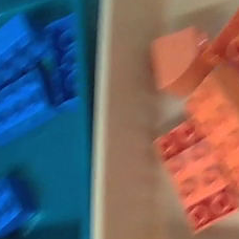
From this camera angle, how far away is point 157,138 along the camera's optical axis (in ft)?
0.869

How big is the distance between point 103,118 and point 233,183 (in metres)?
0.082

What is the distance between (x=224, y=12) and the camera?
0.273 meters

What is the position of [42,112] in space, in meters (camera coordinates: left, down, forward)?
(0.054, -0.004, 0.310)

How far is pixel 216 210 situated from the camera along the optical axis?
8.99 inches

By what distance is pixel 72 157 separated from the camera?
1.014ft

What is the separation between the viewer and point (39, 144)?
0.327 meters

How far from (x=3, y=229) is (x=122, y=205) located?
0.116 metres

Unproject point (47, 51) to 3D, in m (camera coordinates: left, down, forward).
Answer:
(0.052, -0.049, 0.325)

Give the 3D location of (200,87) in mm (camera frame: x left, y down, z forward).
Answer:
(-48, -19, 241)

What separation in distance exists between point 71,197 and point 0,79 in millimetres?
108

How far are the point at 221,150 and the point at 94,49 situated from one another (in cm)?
9.7

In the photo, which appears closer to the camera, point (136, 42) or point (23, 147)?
point (136, 42)

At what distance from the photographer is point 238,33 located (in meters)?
0.250

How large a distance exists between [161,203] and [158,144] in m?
0.039

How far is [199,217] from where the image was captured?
0.768 feet

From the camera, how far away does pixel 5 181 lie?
312 mm

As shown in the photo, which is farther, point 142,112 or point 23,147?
point 23,147

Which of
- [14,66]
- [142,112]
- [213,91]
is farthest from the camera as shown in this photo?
[14,66]

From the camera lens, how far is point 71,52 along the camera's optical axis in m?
0.305

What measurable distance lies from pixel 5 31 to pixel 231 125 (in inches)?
7.27

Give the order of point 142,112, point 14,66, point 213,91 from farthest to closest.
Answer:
1. point 14,66
2. point 142,112
3. point 213,91

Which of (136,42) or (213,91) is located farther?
(136,42)
